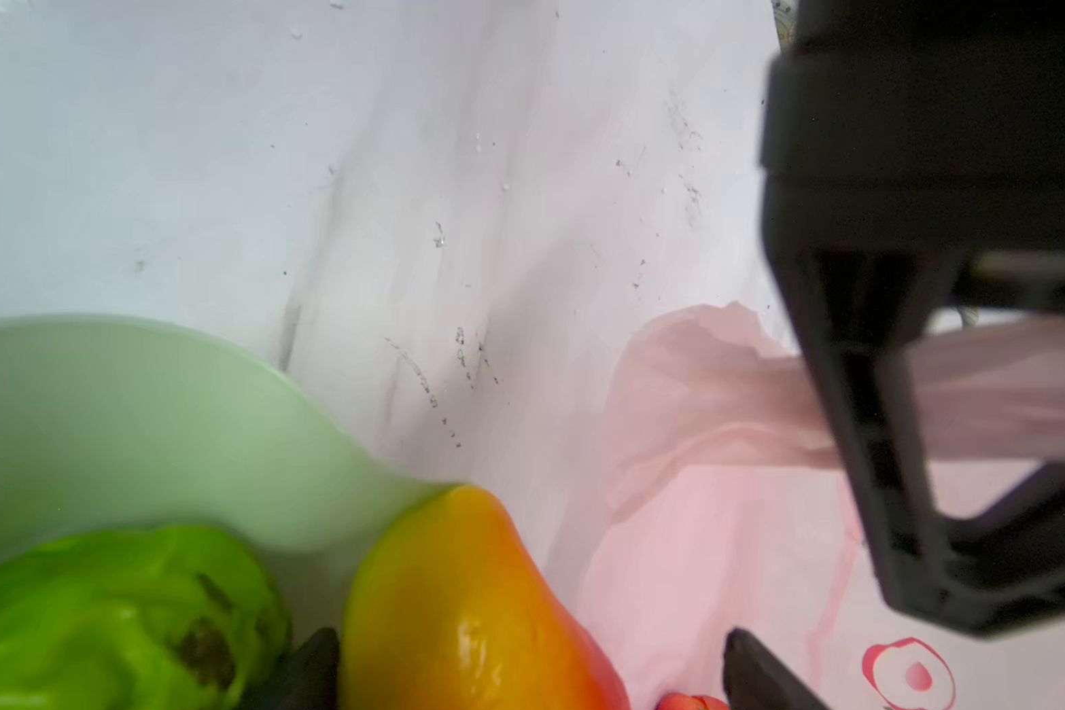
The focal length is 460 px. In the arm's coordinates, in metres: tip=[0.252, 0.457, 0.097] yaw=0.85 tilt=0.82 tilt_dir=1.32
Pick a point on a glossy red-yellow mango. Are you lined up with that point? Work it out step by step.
Glossy red-yellow mango: at (459, 649)
Where the gripper would land, going straight down: (524, 646)
Gap right in the picture: about -0.024 m
Gap up in the picture: about 0.019 m
Picture right, in the arm's axes = (cos(yaw), sin(yaw)) = (cos(0.85), sin(0.85)) = (0.660, 0.751)
Picture up, in the arm's axes = (-sin(yaw), cos(yaw)) = (-0.751, 0.660)
Move = gap right * picture right + gap up * picture up = -0.024 * (0.660, 0.751) + 0.019 * (-0.751, 0.660) = (-0.030, -0.005) m
New position = tip + move = (0.252, 0.457) + (-0.030, -0.005) = (0.222, 0.452) m
Distance to move = sqrt((-0.030)^2 + (-0.005)^2) = 0.030 m
Lined up (within 0.02 m)? 0.030 >= 0.02, so no
